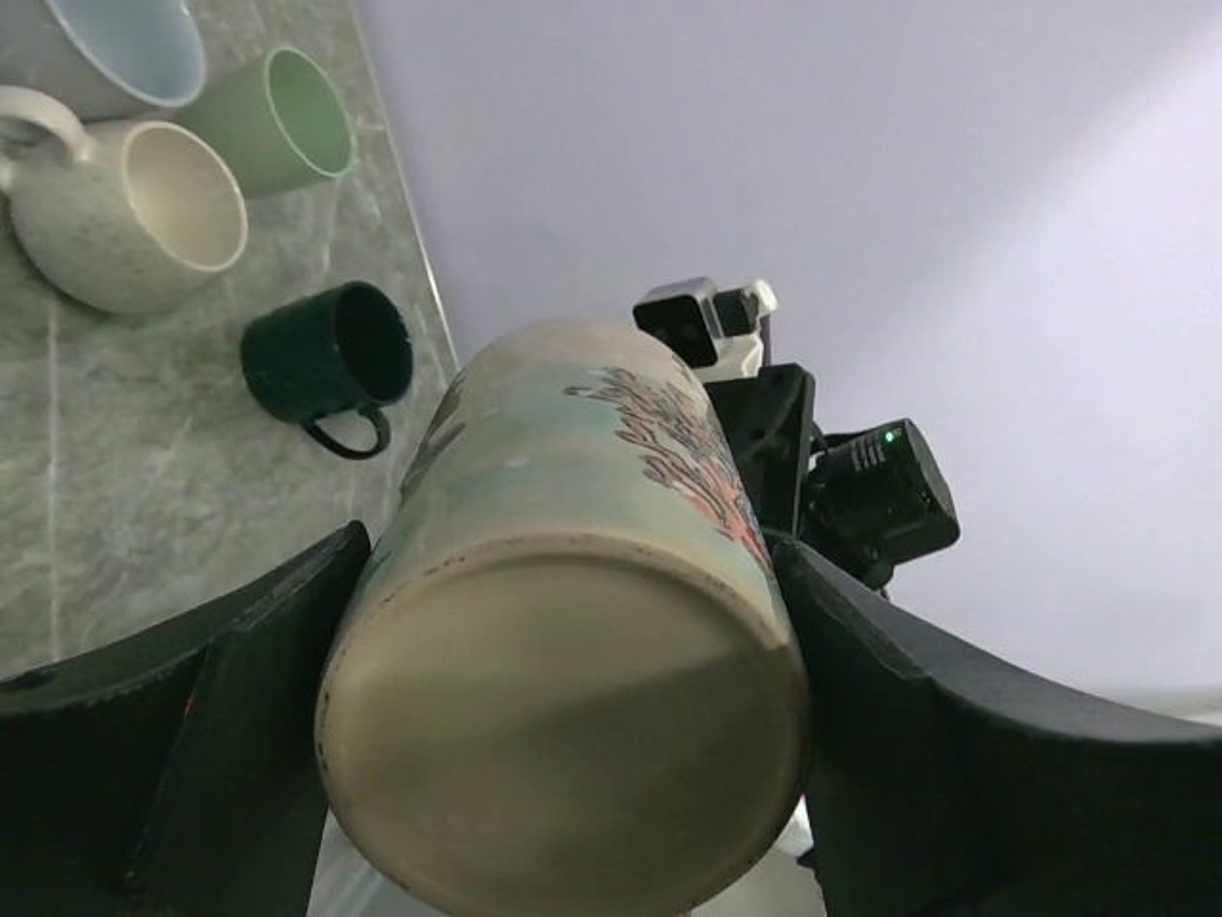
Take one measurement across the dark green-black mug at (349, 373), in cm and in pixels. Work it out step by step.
Real size ≈ 11.1 cm
Endpoints: (265, 407), (412, 348)
Size in pixels = √((412 − 265)² + (407 − 348)²) = 158 px
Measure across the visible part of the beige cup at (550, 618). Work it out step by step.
Real size ≈ 5.7 cm
Endpoints: (346, 618), (785, 618)
Size in pixels = 785 − 346 = 439 px
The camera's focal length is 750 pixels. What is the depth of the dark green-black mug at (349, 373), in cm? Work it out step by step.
Distance = focal length × real size ÷ size in pixels = 750 × 11.1 ÷ 158 = 52.7 cm
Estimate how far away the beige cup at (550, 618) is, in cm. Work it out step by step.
Distance = focal length × real size ÷ size in pixels = 750 × 5.7 ÷ 439 = 9.7 cm
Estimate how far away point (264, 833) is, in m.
0.10
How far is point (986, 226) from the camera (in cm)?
68.5
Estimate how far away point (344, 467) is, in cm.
59.8
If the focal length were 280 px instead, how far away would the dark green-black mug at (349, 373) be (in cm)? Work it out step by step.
Distance = focal length × real size ÷ size in pixels = 280 × 11.1 ÷ 158 = 19.7 cm
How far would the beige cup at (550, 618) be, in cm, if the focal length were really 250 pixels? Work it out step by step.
Distance = focal length × real size ÷ size in pixels = 250 × 5.7 ÷ 439 = 3.2 cm
